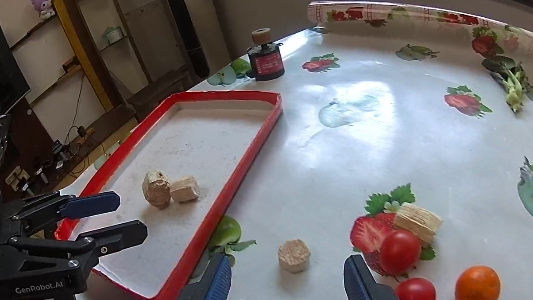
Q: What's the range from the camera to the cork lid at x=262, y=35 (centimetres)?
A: 40.6 cm
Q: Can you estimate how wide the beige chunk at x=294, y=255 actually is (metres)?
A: 0.024 m
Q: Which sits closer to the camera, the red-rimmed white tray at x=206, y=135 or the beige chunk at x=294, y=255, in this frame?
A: the beige chunk
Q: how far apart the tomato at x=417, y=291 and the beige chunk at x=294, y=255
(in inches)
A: 3.7 in
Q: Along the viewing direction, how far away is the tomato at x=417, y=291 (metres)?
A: 0.153 m
